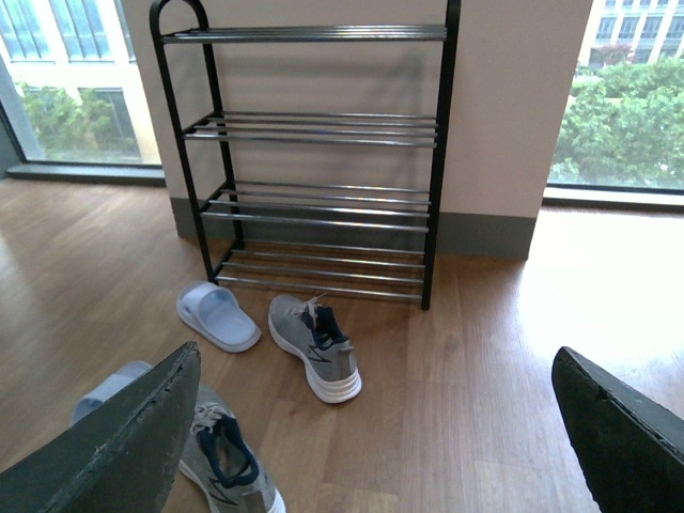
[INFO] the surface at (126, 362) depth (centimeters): 83.5
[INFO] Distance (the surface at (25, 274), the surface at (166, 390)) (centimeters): 128.0
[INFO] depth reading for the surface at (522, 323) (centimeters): 90.2
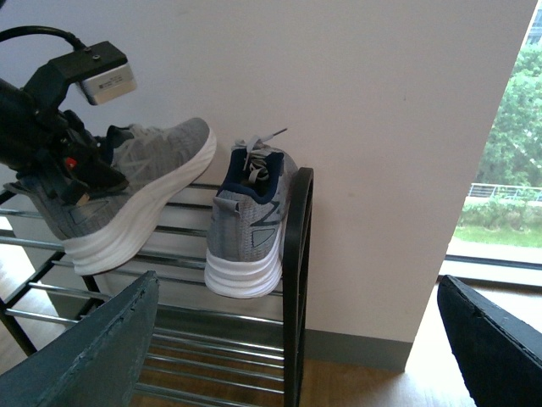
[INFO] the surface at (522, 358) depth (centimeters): 7.0
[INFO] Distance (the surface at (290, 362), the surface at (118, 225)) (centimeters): 30.7
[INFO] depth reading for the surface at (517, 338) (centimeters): 7.2
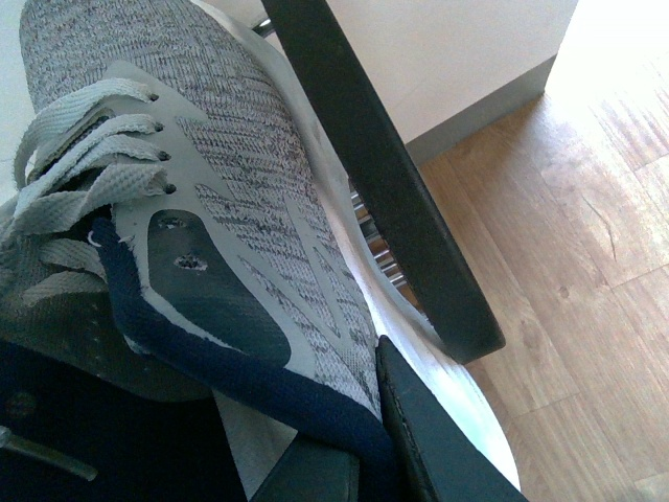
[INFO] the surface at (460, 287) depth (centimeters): 12.8
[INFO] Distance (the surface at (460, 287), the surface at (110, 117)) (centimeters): 10.8
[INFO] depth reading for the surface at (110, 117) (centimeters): 10.5
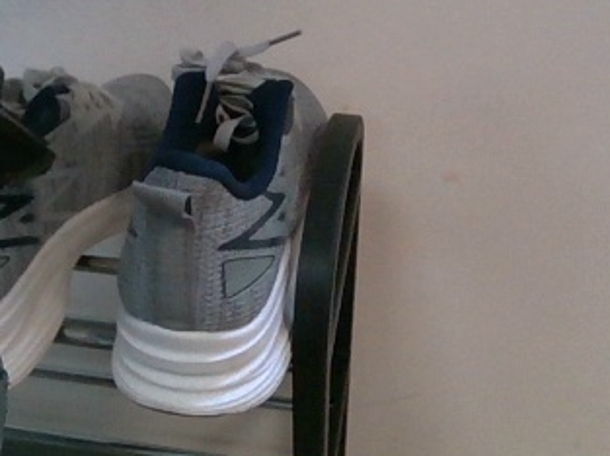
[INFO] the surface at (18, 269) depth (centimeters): 33.7
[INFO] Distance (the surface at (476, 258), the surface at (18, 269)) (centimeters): 37.7
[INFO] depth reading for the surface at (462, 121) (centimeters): 54.7
